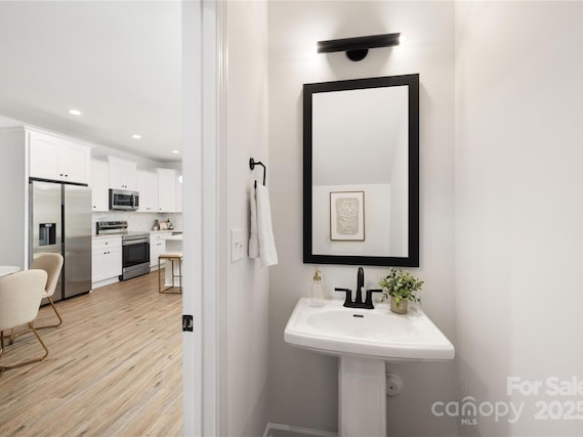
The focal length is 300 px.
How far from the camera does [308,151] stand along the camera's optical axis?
1670 millimetres

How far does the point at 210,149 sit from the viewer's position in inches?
39.2

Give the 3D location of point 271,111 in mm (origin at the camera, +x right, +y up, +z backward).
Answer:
(-118, 612, -1720)

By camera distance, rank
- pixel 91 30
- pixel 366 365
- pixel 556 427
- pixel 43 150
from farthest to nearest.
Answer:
1. pixel 43 150
2. pixel 91 30
3. pixel 366 365
4. pixel 556 427

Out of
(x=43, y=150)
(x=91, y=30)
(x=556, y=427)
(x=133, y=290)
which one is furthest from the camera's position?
(x=133, y=290)

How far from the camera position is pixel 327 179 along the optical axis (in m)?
1.67

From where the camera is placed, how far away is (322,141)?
167cm

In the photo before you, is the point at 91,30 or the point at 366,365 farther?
the point at 91,30

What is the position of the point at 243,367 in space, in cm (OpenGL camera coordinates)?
(-21, -64, -129)

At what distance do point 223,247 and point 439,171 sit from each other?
3.86 ft

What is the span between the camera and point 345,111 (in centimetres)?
165

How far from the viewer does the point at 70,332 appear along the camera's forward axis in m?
3.24

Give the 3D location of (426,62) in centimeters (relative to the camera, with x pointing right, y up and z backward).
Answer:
(70, 81, -159)

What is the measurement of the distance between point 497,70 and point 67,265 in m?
5.35

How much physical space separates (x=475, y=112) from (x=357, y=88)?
1.91ft

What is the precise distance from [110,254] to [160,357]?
11.3 ft

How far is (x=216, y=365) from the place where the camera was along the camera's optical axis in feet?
3.34

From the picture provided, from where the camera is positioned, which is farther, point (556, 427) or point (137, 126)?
point (137, 126)

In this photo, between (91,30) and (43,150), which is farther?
(43,150)

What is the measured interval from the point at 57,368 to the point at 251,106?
2725 mm

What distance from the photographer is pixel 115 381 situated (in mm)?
2325

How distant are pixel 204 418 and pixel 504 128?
58.6 inches

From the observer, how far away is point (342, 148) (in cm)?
166
